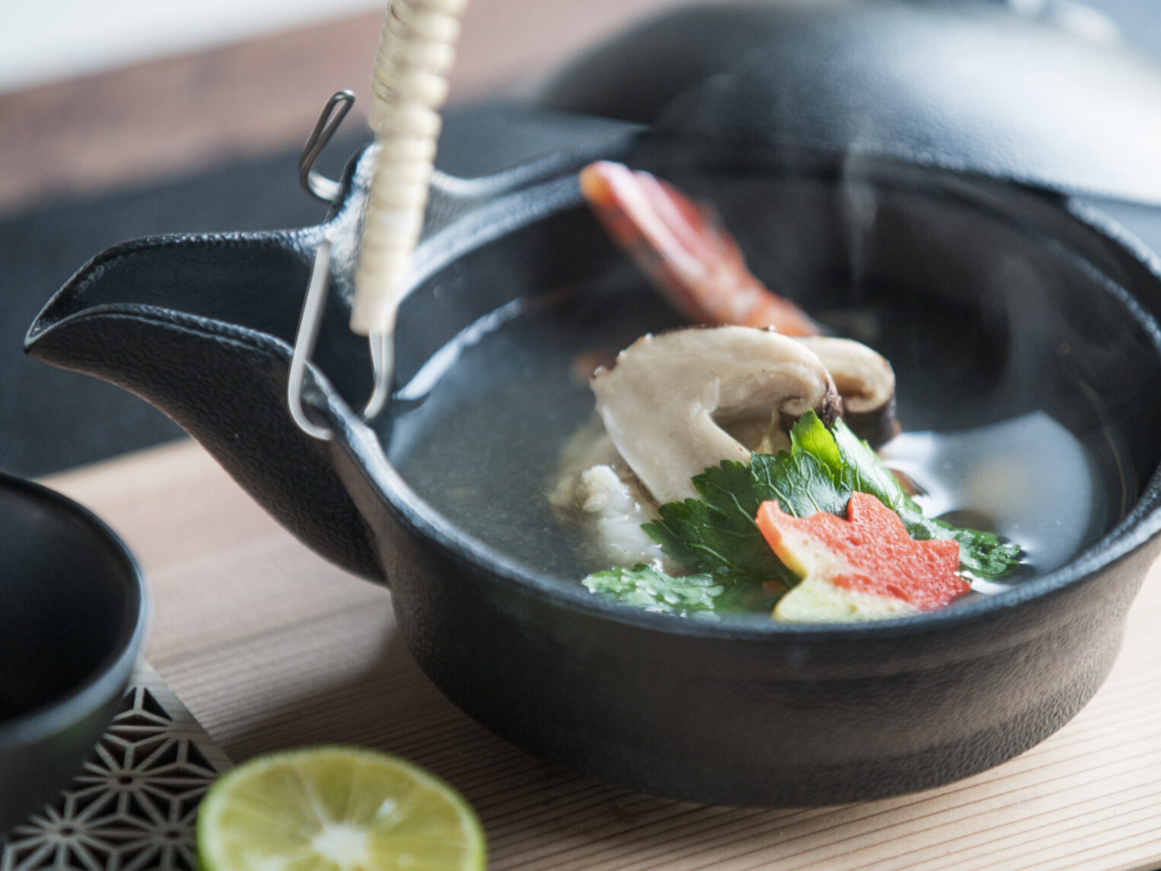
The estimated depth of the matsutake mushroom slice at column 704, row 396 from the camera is 13.3 inches.
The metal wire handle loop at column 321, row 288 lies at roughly 11.7 inches from the camera.
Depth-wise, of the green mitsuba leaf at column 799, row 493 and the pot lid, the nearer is the green mitsuba leaf.
